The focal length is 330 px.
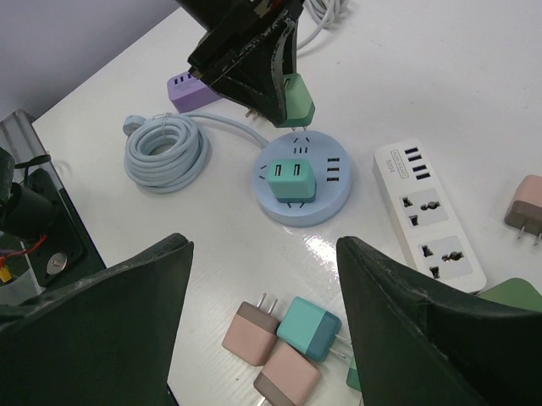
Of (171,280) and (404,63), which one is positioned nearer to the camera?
(171,280)

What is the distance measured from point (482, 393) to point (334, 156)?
31.1cm

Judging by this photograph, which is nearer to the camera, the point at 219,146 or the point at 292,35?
the point at 292,35

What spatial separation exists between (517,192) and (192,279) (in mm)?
330

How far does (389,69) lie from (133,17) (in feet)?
1.658

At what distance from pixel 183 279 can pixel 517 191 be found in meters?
0.309

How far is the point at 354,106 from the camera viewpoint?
1.348ft

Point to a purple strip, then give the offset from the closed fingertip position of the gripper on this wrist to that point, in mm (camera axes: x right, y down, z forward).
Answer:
[187, 89], offset (-112, -175, 318)

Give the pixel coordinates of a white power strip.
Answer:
[427,216]

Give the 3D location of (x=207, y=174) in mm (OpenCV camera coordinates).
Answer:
(-79, -33, 428)

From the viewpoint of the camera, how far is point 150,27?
666mm

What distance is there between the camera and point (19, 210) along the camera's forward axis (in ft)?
1.334

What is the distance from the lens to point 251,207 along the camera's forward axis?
1.269ft

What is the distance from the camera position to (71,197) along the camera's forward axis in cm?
48.0

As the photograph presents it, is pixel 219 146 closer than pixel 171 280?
No

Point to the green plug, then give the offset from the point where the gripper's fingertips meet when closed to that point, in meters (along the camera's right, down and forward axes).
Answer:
(296, 101), offset (0.027, -0.107, 0.145)

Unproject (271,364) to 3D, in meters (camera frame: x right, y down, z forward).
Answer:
(0.002, 0.140, 0.282)

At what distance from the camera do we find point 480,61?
39.1cm

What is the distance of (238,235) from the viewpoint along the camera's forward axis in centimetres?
37.5

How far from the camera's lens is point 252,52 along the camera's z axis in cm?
24.1
